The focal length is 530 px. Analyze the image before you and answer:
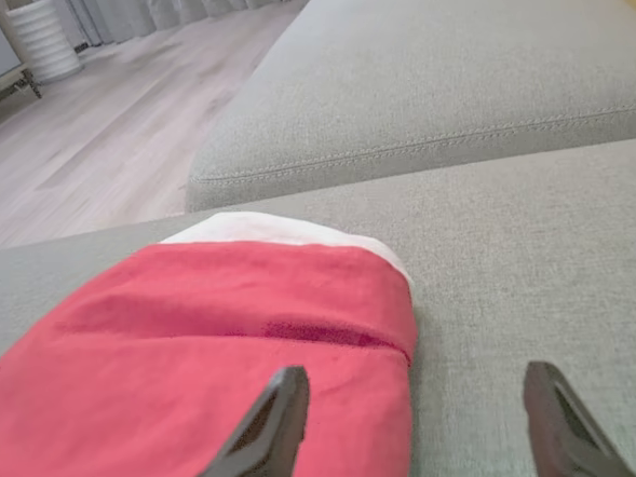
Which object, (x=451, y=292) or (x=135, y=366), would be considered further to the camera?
(x=451, y=292)

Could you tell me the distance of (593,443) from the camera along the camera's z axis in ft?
0.247

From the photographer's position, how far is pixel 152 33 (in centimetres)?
375.1

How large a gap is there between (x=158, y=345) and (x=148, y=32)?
399.6 centimetres

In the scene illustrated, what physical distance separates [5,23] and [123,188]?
1.750m

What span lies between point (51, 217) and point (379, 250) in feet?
5.150

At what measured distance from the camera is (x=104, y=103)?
8.358 feet

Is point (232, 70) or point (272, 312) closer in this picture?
point (272, 312)

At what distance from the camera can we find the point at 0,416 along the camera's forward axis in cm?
19.0

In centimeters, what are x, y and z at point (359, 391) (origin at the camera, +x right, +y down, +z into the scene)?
(1.2, 4.6, 15.8)

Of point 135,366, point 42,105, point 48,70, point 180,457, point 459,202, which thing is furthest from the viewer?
point 48,70

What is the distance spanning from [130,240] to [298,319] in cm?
25.5

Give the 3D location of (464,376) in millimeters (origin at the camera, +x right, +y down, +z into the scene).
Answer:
(55, 52, 193)

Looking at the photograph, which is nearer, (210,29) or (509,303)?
(509,303)

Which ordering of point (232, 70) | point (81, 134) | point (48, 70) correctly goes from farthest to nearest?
point (48, 70) → point (232, 70) → point (81, 134)

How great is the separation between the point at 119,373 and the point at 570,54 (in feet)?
1.751

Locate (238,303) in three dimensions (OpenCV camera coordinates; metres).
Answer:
(-0.027, 0.023, 0.190)

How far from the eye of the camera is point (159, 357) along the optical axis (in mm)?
179

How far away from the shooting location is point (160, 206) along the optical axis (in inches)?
57.41

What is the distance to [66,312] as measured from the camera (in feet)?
0.679

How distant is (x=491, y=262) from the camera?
24.8 cm

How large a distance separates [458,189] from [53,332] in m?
0.234

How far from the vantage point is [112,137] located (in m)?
2.069
